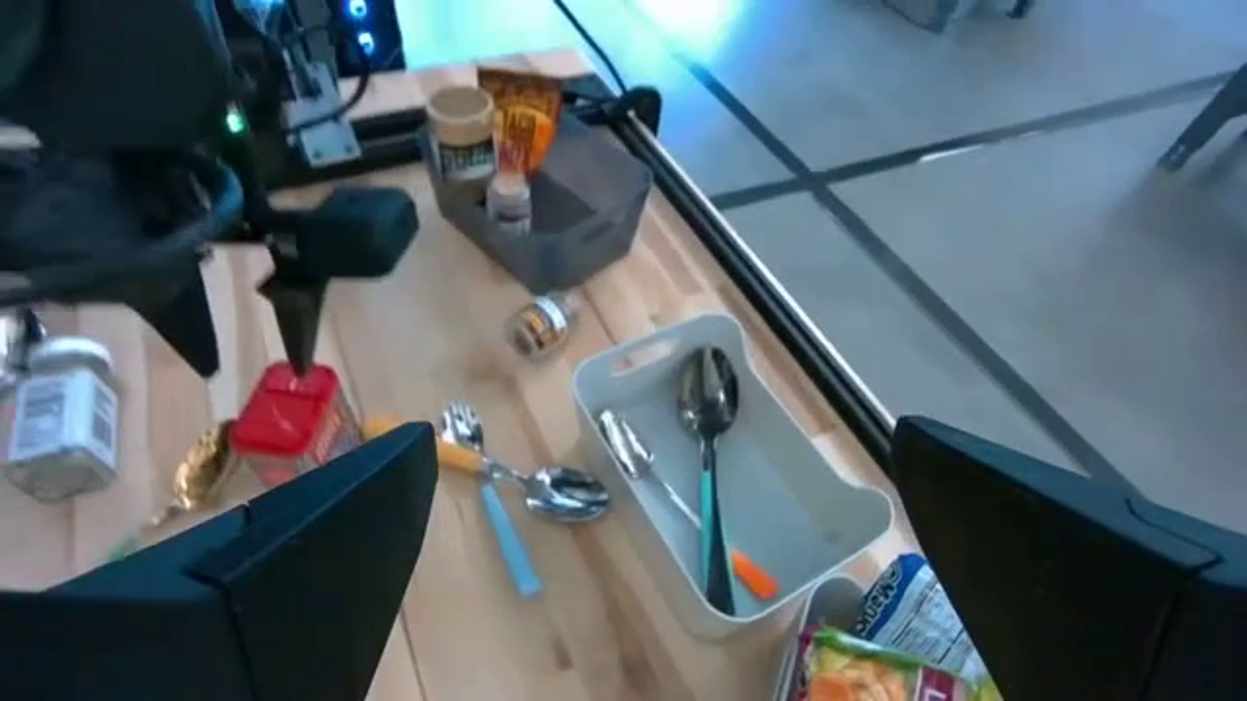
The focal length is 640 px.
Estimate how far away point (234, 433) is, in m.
0.38
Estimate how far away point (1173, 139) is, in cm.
250.5
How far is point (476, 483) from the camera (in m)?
0.46
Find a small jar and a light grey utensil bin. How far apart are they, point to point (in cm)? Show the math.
Small jar: pixel (59, 400), depth ~ 42.0 cm
Light grey utensil bin: pixel (803, 518), depth ~ 45.6 cm
Offset in the image plane ~ 51.4 cm
Depth offset = 45.6 - 42.0 = 3.6 cm
Distance = sqrt(offset in the image plane**2 + depth offset**2) = sqrt(51.4**2 + 3.6**2) = 51.5 cm
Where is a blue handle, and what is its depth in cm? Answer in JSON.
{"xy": [513, 546], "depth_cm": 42.1}
